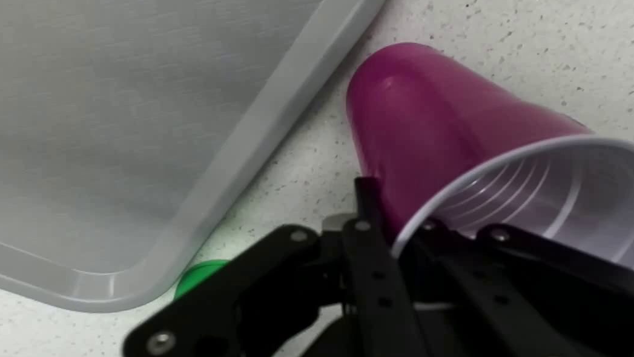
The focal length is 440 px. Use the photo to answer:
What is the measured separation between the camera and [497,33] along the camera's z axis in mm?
224

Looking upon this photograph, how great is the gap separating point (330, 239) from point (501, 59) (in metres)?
0.16

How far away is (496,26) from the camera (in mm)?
222

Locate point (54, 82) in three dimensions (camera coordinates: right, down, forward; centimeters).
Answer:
(-12.9, -4.7, 20.8)

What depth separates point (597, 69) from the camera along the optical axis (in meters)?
0.24

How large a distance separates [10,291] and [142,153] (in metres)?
0.13

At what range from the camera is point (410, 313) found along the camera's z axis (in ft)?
0.28

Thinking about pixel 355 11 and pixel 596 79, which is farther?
pixel 596 79

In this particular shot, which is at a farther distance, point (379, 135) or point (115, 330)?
point (115, 330)

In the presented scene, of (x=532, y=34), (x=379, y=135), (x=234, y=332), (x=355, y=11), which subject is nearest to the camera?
(x=234, y=332)

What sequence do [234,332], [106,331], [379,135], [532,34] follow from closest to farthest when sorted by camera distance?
[234,332], [379,135], [532,34], [106,331]

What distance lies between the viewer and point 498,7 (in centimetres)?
21.6

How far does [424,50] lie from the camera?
0.21 m

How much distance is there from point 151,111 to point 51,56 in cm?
5.1

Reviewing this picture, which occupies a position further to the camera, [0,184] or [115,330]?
[115,330]

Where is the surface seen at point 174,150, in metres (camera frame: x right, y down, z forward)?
(-0.078, -0.015, 0.237)

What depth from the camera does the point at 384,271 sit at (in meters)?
0.10

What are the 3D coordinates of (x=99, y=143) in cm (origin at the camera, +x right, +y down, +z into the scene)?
(-11.7, -1.9, 23.0)

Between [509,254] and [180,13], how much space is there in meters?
0.17

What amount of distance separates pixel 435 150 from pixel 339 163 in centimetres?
12.8

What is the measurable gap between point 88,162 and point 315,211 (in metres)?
0.13

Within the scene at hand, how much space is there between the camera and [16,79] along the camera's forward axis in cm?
20.5

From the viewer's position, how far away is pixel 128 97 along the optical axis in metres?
0.22
